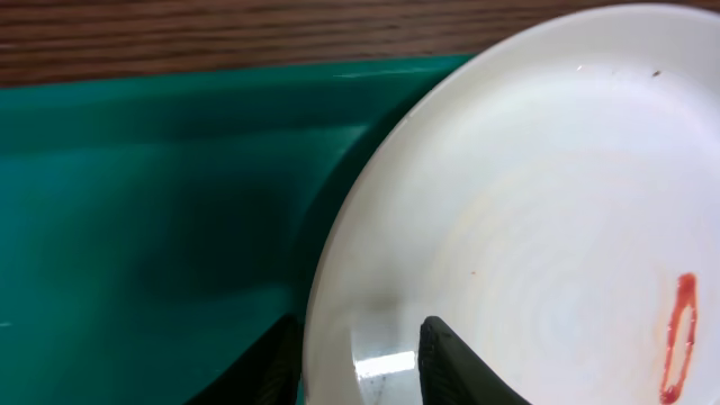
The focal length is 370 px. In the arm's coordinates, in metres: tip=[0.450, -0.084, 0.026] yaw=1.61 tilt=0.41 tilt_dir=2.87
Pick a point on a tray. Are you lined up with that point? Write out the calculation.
Tray: pixel (147, 214)
Going straight down, the gripper lands at: (351, 310)
Offset right in the picture ≈ -0.064 m
Offset up in the picture ≈ 0.028 m
Picture right, in the arm's axes = (cos(yaw), sin(yaw)) = (cos(1.61), sin(1.61)) = (-0.039, 0.999)
Picture up, in the arm's axes = (-sin(yaw), cos(yaw)) = (-0.999, -0.039)
Move = offset right × picture right + offset up × picture up = -0.064 × (-0.039, 0.999) + 0.028 × (-0.999, -0.039) = (-0.025, -0.065) m
Goal = tip + move = (0.450, -0.084) + (-0.025, -0.065) = (0.425, -0.149) m
Distance to move = √((-0.025)² + (-0.065)²) = 0.070 m
Lined up (within 0.02 m)? 0.070 ≥ 0.02, so no
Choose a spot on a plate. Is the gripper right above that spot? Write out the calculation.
Plate: pixel (540, 214)
Going straight down, the gripper lands at: (351, 310)
Offset right in the picture ≈ 0.063 m
Offset up in the picture ≈ 0.029 m
Picture right, in the arm's axes = (cos(yaw), sin(yaw)) = (cos(1.61), sin(1.61)) = (-0.039, 0.999)
Picture up, in the arm's axes = (-sin(yaw), cos(yaw)) = (-0.999, -0.039)
Move = offset right × picture right + offset up × picture up = 0.063 × (-0.039, 0.999) + 0.029 × (-0.999, -0.039) = (-0.031, 0.062) m
Goal = tip + move = (0.450, -0.084) + (-0.031, 0.062) = (0.419, -0.022) m
Distance to move = √((-0.031)² + 0.062²) = 0.069 m
Lined up (within 0.02 m)? 0.069 ≥ 0.02, so no
